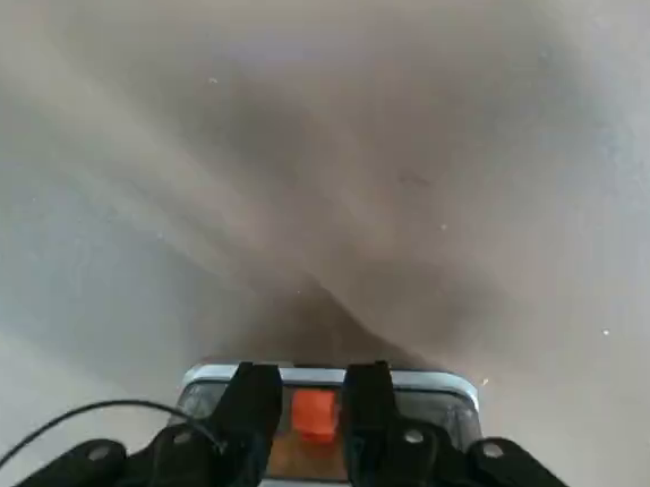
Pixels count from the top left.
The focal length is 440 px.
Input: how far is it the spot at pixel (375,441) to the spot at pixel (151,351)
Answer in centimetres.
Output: 12.8 cm
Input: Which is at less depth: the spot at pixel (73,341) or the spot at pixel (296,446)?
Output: the spot at pixel (296,446)
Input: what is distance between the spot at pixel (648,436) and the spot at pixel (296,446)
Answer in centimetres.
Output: 16.0 cm
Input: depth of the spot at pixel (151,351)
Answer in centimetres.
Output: 19.7 cm
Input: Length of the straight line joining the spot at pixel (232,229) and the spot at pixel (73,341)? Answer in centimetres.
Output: 10.7 cm
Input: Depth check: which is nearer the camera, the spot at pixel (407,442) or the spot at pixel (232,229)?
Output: the spot at pixel (407,442)
